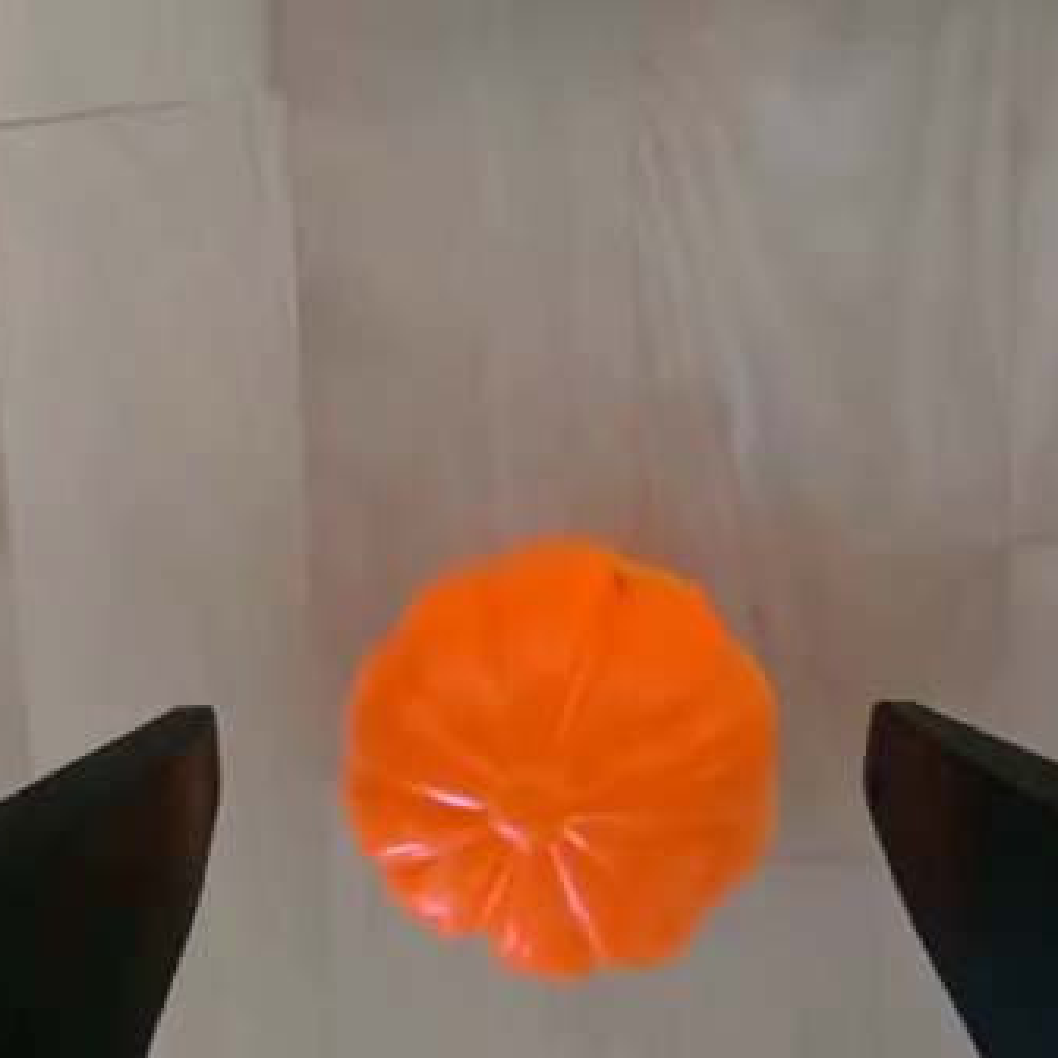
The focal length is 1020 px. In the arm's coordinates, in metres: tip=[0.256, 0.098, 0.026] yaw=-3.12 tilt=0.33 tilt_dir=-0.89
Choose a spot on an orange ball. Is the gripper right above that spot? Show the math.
Orange ball: pixel (555, 757)
Going straight down, the gripper lands at: (540, 745)
Gap right in the image ≈ 0.002 m
Gap up in the image ≈ -0.001 m
Image right, in the arm's axes = (cos(yaw), sin(yaw)) = (cos(-3.12), sin(-3.12)) = (-1.000, -0.022)
Image up, in the arm's axes = (-sin(yaw), cos(yaw)) = (0.022, -1.000)
Move = gap right × image right + gap up × image up = 0.002 × (-1.000, -0.022) + (-0.001) × (0.022, -1.000) = (-0.002, 0.001) m
Goal = tip + move = (0.256, 0.098) + (-0.002, 0.001) = (0.254, 0.099) m
Distance to move = √((-0.002)² + 0.001²) = 0.002 m
Lined up (within 0.02 m)? 0.002 < 0.02, so yes
